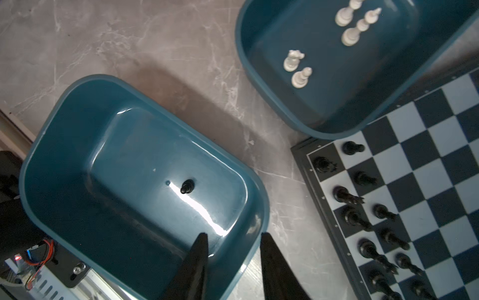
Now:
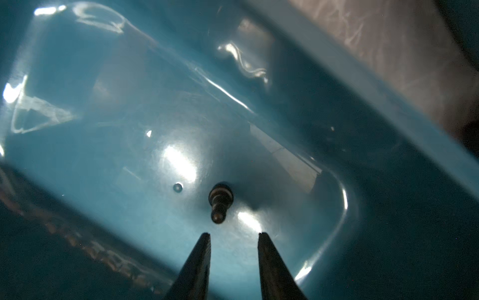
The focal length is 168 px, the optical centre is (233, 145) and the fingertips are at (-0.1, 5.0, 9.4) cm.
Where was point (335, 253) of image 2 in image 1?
[243, 217]
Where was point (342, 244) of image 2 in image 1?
[246, 211]
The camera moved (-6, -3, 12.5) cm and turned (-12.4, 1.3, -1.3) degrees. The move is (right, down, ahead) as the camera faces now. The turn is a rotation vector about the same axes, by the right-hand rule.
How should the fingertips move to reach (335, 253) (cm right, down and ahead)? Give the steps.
In image 1: (243, 217)
Lens distortion: small
With the camera's turn undone = (243, 217) rotated by (12.4, -1.3, 1.3) degrees = (238, 177)
Disparity in x = 238 − 335 = -97 px
Pixels from centre = 238 − 233 = 5 px
Depth = (focal length × move right − pixels from centre × move ahead) / disparity = (168 × (-6) − 5 × 12.5) / (-97) = (-1008 − 62.5) / (-97) = -1070.5 / (-97) = 11.0 cm
Right of the camera ≈ 6.7 cm
Down from the camera ≈ 6.6 cm
From the fingertips = (right, down, depth) − fingertips = (6.7, 6.6, 11.0) − (-0.1, 5.0, 9.4) = (6.8, 1.6, 1.6) cm
Between the fingers? no
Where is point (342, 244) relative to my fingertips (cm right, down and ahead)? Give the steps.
In image 1: (246, 211)
Lens distortion: small
With the camera's turn undone = (246, 211) rotated by (12.4, -1.3, 1.3) degrees = (241, 172)
Disparity in x = 241 − 342 = -101 px
Pixels from centre = 241 − 233 = 8 px
Depth = (focal length × move right − pixels from centre × move ahead) / disparity = (168 × (-6) − 8 × 12.5) / (-101) = (-1008 − 100) / (-101) = -1108 / (-101) = 11.0 cm
Right of the camera ≈ 7.1 cm
Down from the camera ≈ 6.1 cm
From the fingertips = (right, down, depth) − fingertips = (7.1, 6.1, 11.0) − (-0.1, 5.0, 9.4) = (7.2, 1.1, 1.6) cm
Between the fingers? no
